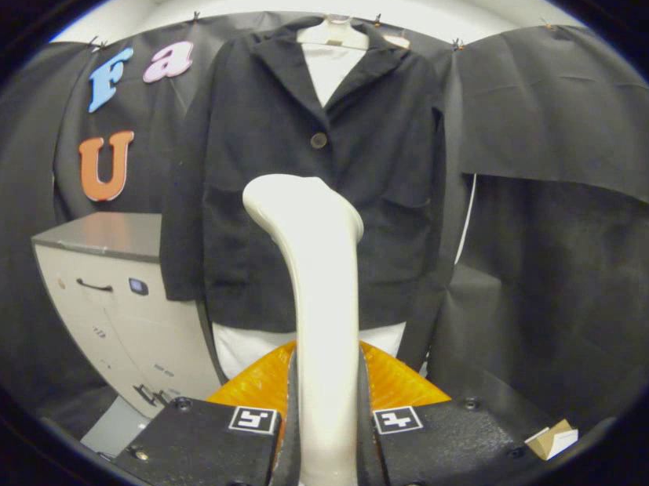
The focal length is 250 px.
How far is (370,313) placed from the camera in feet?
1.270

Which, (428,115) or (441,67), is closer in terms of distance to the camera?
(428,115)

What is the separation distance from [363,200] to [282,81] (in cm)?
24.5

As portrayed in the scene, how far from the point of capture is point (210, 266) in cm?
33.8

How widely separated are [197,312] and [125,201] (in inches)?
26.04

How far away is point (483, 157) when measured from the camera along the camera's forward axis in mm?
684

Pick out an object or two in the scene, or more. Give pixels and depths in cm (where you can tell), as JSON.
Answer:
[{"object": "dark jacket", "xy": [262, 153], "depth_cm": 32.7}, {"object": "white garment steamer", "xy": [318, 286], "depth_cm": 12.5}, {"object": "black cloth wall", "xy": [568, 191]}, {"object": "white hanger", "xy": [333, 33]}, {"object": "pale cabinet", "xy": [113, 302]}]

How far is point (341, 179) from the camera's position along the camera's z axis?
1.157 ft

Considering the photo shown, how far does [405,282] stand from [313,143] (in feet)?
0.934

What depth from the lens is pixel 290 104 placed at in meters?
0.318

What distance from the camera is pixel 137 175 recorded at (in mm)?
677

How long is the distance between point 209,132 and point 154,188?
57.3cm

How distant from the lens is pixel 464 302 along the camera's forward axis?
34.76 inches

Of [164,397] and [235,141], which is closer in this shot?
[235,141]

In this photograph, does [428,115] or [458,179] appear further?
[458,179]

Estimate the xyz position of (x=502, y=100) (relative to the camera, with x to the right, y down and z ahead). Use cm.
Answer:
(57.7, -53.6, 52.9)

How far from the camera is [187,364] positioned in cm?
43.9

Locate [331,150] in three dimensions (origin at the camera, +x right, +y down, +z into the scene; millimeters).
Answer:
(9, -151, 337)
